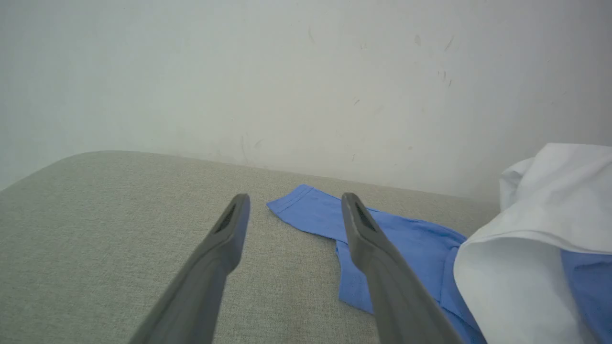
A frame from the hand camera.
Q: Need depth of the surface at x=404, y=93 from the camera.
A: 49.7cm
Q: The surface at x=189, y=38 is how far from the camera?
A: 44.5cm
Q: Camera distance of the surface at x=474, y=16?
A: 41.9cm
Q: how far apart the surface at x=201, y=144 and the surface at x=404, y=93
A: 47.3cm
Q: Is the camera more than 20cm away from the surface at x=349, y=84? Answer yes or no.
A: Yes
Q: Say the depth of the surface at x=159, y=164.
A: 38.9cm
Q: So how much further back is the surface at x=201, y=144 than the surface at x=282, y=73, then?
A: 8.2cm
